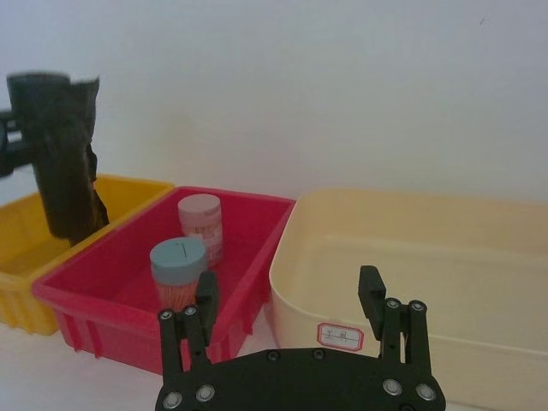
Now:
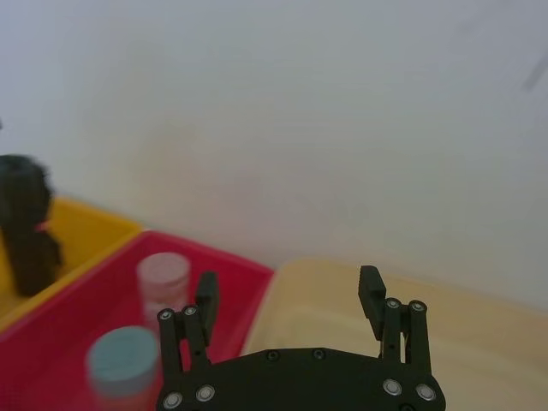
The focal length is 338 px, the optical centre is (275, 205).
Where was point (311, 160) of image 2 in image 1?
[314, 101]
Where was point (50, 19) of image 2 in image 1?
[73, 19]
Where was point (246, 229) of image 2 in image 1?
[265, 181]
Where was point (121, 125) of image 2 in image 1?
[143, 104]
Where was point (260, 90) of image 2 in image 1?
[262, 45]
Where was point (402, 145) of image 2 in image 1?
[393, 71]
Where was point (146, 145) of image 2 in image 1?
[167, 118]
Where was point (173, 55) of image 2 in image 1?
[182, 29]
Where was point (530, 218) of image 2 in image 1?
[519, 118]
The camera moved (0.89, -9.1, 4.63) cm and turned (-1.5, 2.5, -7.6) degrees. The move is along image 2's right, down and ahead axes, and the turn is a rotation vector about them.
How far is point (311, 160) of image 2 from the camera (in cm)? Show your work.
Match in image 1: (314, 101)
Lens distortion: small
With the camera's turn undone = (314, 101) rotated by (1.5, -2.5, 7.6) degrees = (313, 97)
Parallax in y = 97 - 160 = -63 px
Pixels from centre = 97 - 205 = -108 px
Depth = (focal length * move down - pixels from centre * move ahead) / parallax = (338 * (-9.1) - (-108) * 4.63) / (-63) = (-3075.8 - (-500.04)) / (-63) = -2575.76 / (-63) = 40.9 cm
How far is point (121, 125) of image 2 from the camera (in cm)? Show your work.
Match in image 1: (143, 104)
Lens distortion: small
With the camera's turn undone = (143, 104) rotated by (1.5, -2.5, 7.6) degrees = (140, 74)
Parallax in y = 74 - 125 = -51 px
Pixels from centre = 74 - 205 = -131 px
Depth = (focal length * move down - pixels from centre * move ahead) / parallax = (338 * (-9.1) - (-131) * 4.63) / (-51) = (-3075.8 - (-606.53)) / (-51) = -2469.27 / (-51) = 48.4 cm
